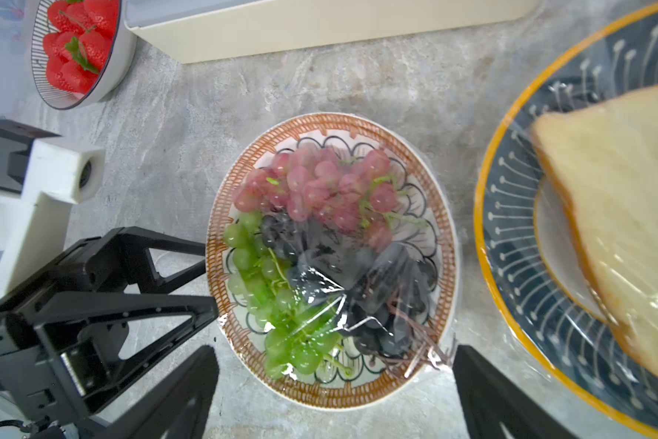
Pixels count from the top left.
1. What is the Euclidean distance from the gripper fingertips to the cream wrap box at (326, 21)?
22.7 cm
